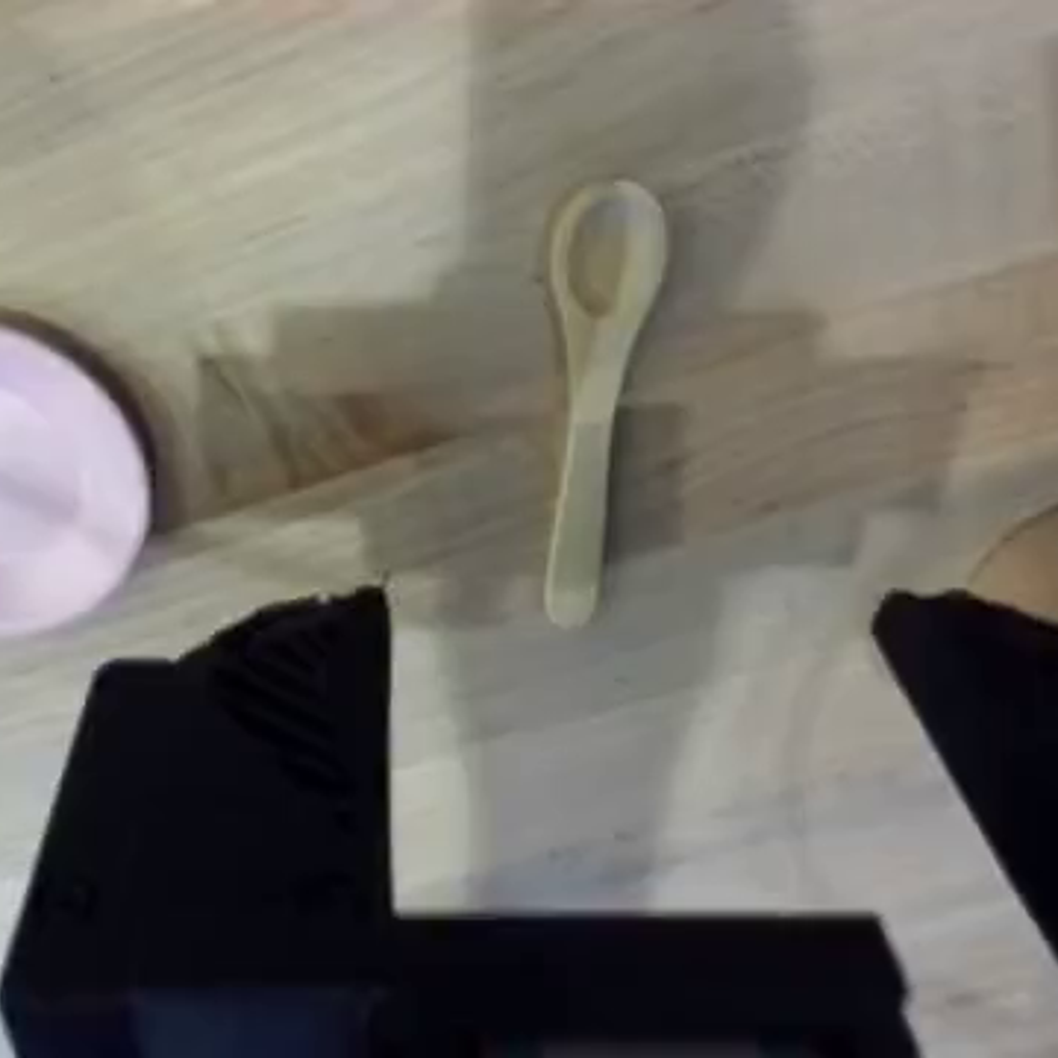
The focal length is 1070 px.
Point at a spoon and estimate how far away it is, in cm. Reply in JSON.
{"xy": [609, 251], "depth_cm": 23.8}
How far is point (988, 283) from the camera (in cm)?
24.6
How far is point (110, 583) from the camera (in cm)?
26.0
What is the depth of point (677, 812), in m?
0.316
